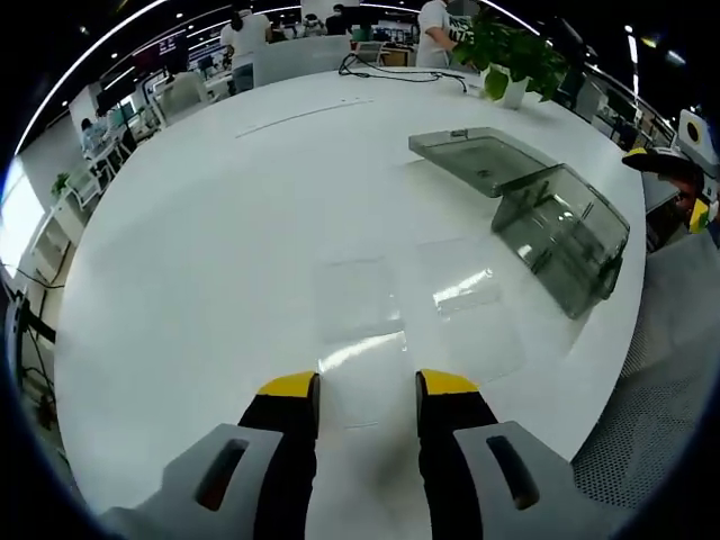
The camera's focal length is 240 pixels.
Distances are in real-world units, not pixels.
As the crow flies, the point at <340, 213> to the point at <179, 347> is 16.8 cm.
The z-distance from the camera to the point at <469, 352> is 12.6 cm.
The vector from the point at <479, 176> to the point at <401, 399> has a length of 18.6 cm.
